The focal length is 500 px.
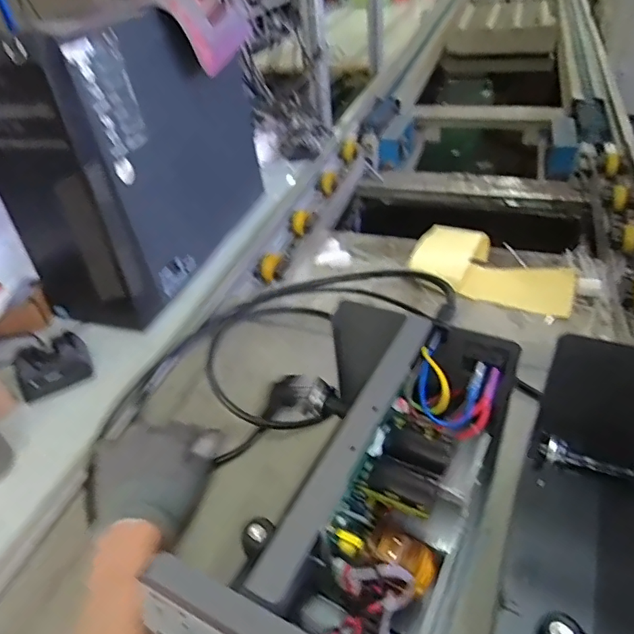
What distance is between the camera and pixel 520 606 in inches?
15.48

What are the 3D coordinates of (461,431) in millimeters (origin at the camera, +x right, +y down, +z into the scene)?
(104, 82, 368)

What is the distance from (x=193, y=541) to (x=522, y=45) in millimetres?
2367

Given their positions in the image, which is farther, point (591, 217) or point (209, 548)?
point (591, 217)

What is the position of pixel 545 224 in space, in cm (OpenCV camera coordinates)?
(51.5, -21.0, 113.9)

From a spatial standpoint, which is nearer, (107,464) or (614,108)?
(107,464)

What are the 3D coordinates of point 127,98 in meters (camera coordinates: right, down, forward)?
(-0.231, -0.268, 0.606)

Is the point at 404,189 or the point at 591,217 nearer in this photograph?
the point at 591,217

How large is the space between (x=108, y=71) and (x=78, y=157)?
0.109 meters

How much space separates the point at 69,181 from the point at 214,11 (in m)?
0.324

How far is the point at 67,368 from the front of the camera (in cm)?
63.3

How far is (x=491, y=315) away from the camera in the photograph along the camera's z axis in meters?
0.767

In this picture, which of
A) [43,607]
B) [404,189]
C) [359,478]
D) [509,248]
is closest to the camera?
[359,478]

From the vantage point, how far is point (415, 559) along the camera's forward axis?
0.380 meters

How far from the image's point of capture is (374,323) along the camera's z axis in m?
0.433

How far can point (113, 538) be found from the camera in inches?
15.60

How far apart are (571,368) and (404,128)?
47.91 inches

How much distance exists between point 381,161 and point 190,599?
119.6cm

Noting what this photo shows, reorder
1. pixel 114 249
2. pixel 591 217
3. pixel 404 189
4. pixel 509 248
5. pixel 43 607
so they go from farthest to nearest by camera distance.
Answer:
pixel 404 189
pixel 591 217
pixel 509 248
pixel 114 249
pixel 43 607

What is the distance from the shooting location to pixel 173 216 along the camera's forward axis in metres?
0.812

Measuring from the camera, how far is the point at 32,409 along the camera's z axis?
2.023 ft

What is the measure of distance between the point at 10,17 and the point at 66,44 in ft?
1.817

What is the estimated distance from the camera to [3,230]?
75.6 cm
